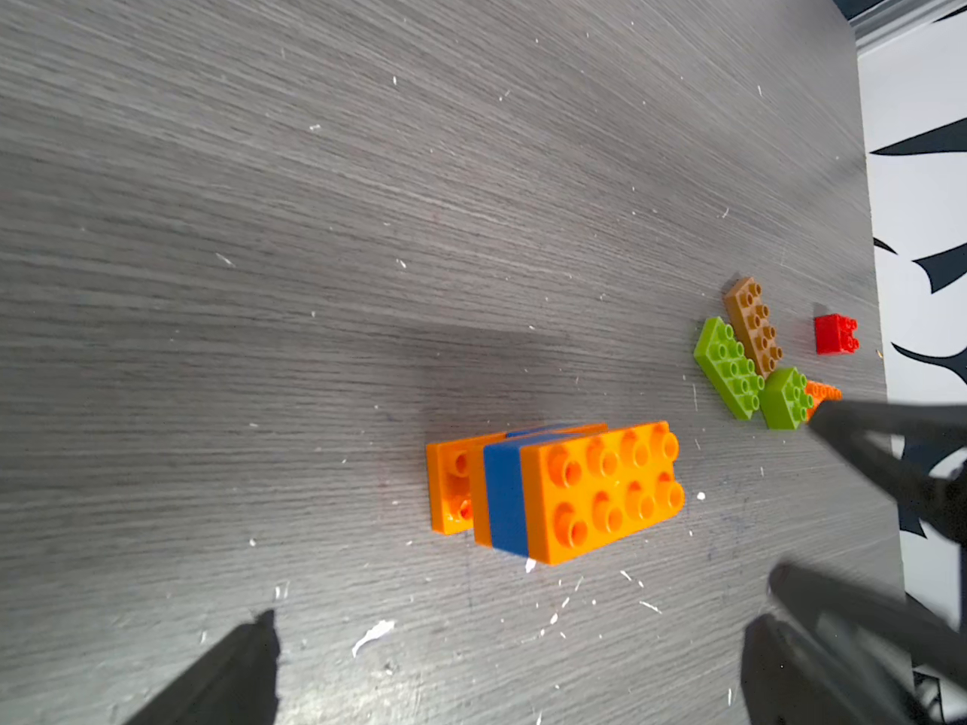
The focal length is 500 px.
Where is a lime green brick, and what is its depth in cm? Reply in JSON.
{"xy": [732, 373], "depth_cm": 32.4}
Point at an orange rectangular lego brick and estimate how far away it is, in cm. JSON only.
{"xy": [481, 492], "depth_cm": 16.4}
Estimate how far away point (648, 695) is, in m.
0.267
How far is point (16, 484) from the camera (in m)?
0.127
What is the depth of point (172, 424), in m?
0.148
